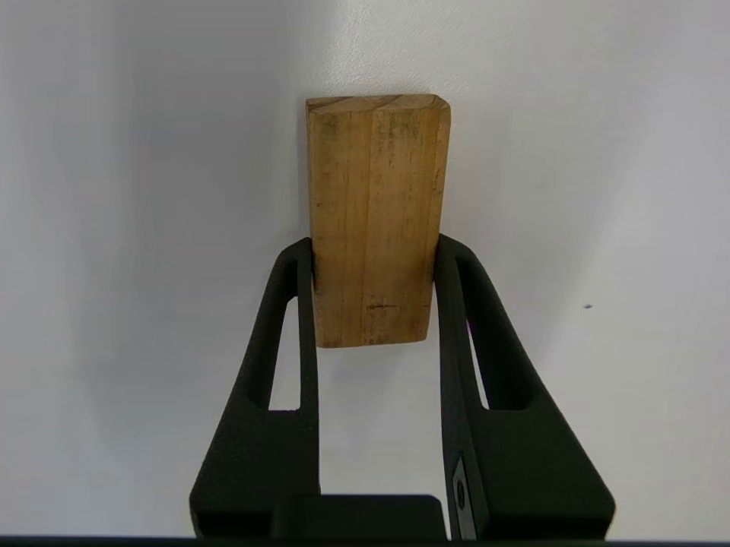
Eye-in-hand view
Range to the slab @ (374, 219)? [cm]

14.5 cm

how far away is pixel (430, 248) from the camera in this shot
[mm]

152 mm

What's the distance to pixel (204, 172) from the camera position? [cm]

14.1 cm

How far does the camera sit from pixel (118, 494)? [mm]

195 mm

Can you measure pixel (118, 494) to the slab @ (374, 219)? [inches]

6.5 in

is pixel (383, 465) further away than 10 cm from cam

yes

